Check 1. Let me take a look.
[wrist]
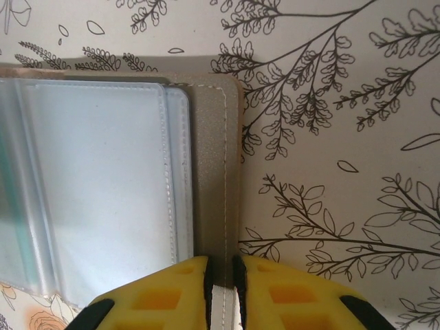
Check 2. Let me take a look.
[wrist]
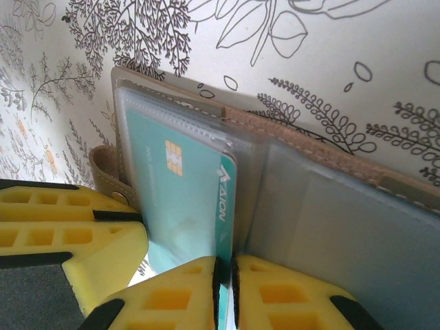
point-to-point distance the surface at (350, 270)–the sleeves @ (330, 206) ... 17 millimeters
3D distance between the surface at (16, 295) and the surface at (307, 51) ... 106 millimeters
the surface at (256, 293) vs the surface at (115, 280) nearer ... The surface at (256, 293)
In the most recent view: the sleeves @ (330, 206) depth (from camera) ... 63 millimeters
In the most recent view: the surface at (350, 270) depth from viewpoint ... 64 millimeters
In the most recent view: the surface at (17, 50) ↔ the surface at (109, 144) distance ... 115 millimeters
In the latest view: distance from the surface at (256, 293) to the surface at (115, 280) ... 65 millimeters
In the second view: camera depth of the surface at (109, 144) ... 139 millimeters
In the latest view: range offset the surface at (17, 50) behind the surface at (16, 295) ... 102 millimeters
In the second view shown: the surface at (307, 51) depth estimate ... 60 millimeters
